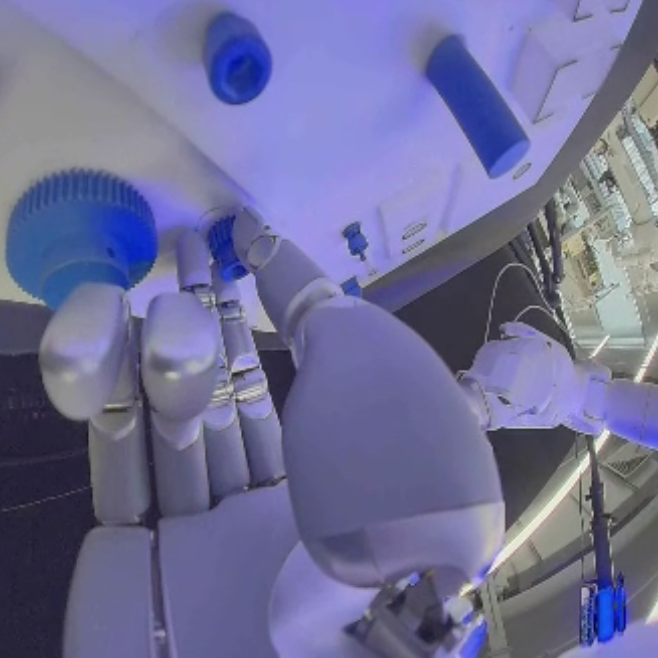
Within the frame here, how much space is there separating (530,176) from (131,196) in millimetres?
352

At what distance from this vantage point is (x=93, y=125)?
1.93 inches

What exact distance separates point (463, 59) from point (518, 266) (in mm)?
843

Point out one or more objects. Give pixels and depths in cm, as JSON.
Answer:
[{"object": "blue cylinder", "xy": [477, 105], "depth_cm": 6.4}, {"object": "round blue knob", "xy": [238, 55], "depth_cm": 3.7}, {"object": "blue toothed wheel", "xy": [81, 234], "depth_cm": 6.2}]

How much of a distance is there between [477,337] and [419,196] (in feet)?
2.230

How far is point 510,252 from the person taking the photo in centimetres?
70.9

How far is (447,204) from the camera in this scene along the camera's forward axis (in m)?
0.216

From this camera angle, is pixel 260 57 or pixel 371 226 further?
pixel 371 226

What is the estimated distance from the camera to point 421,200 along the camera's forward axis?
0.182 metres

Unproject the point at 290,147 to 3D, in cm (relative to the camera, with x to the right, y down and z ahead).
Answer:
(-1.2, -4.9, 8.4)

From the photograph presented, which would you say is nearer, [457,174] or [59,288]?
[59,288]

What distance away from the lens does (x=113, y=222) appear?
7.0 centimetres

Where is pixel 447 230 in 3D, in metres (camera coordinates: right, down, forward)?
(0.136, -0.088, 0.286)

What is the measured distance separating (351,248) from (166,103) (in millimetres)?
150

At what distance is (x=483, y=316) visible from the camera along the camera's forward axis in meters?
0.727

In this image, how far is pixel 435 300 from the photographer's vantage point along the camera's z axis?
73.5 cm

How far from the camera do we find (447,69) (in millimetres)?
66

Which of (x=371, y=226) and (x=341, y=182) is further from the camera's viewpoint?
(x=371, y=226)
